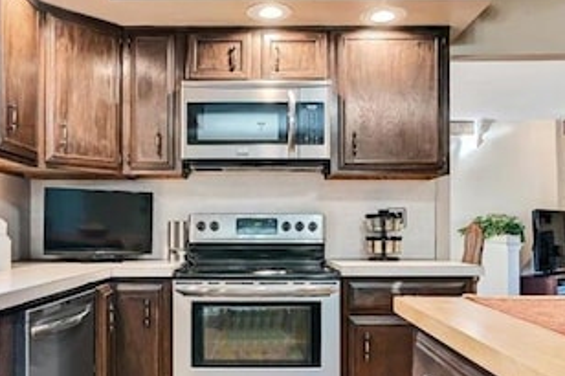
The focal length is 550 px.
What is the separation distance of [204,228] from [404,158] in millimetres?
1116

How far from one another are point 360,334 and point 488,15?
75.3 inches

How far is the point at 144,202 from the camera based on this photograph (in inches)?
122

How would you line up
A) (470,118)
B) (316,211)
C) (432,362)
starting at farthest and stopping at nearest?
1. (470,118)
2. (316,211)
3. (432,362)

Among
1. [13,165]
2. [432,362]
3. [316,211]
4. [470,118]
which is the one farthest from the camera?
[470,118]

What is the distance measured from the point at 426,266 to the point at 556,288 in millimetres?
3787

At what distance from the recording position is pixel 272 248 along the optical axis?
119 inches

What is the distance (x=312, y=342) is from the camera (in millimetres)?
2533

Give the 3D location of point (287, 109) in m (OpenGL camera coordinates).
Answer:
(0.02, 0.39, -2.83)

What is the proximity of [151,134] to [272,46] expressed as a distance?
2.54 feet

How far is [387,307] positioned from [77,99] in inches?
71.4

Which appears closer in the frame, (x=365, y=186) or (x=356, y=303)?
(x=356, y=303)

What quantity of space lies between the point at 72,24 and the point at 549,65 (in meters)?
3.76

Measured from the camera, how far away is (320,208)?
126 inches

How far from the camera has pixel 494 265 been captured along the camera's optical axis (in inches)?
193

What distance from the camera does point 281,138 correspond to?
9.27 ft

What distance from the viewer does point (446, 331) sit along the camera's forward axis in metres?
1.06

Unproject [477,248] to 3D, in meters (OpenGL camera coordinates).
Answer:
(1.12, -0.35, -3.23)

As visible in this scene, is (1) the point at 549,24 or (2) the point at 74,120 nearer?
(2) the point at 74,120

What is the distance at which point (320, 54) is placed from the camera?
2.91 m

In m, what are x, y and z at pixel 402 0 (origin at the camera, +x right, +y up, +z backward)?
(0.54, 0.84, -2.59)

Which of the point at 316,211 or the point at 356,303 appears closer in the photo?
the point at 356,303

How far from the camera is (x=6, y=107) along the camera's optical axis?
2254 mm
